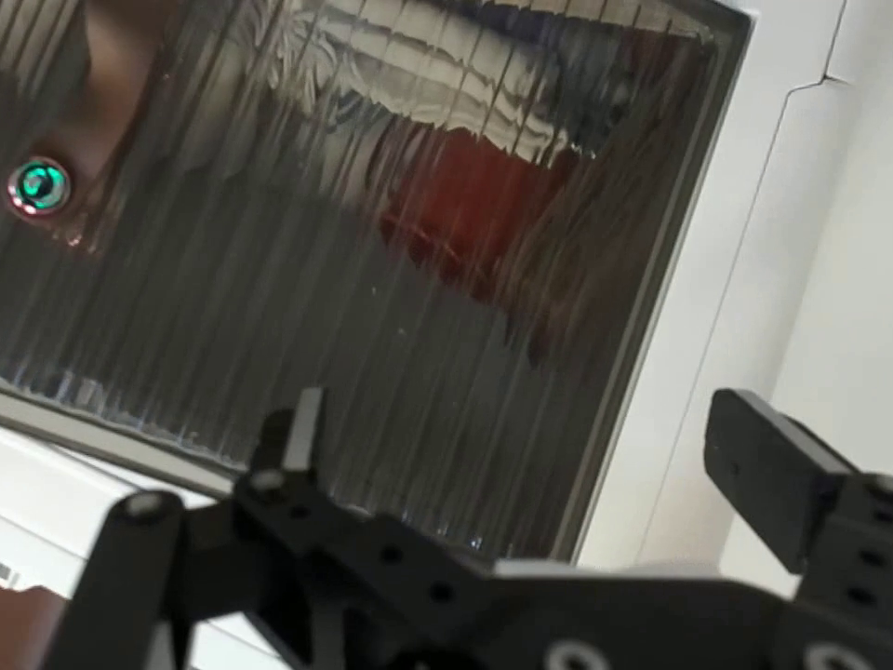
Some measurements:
is the green knob @ (42,180) over 1.2 cm wide
Yes.
